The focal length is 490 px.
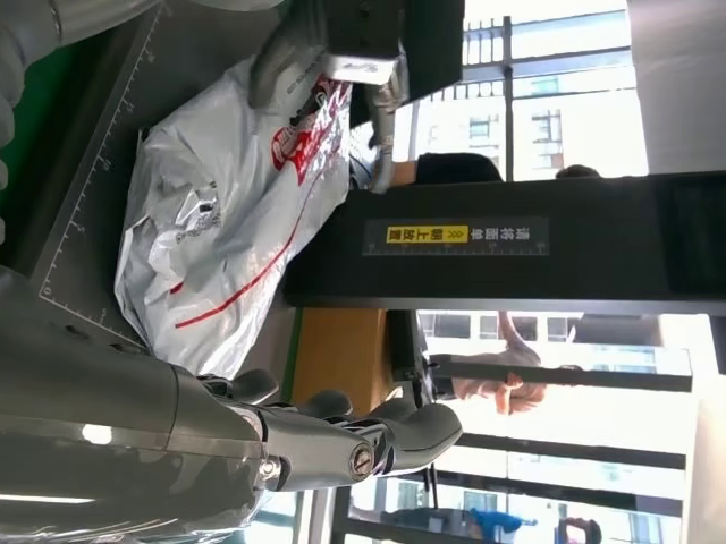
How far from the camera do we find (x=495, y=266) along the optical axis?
53.9cm

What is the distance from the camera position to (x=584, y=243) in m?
0.523

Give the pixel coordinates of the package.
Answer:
(216, 214)

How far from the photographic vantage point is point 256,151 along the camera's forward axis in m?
0.378

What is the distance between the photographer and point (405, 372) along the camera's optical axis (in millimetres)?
685

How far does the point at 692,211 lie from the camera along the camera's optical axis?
1.685 ft

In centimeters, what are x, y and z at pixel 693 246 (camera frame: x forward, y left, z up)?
(49.7, -32.2, 2.5)

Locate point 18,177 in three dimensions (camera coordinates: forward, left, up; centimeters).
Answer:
(28.0, 20.8, 5.7)

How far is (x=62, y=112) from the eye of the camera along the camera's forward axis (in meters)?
0.305

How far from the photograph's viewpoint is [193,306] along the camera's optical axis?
0.334 metres

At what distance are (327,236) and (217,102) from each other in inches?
10.52

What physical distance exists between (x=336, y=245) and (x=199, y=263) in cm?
26.9

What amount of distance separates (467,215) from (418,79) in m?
0.325

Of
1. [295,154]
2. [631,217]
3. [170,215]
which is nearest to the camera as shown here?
[170,215]

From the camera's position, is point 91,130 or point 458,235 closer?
point 91,130

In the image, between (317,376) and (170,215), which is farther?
(317,376)

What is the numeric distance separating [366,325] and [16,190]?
1.436 feet

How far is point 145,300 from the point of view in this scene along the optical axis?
0.314m
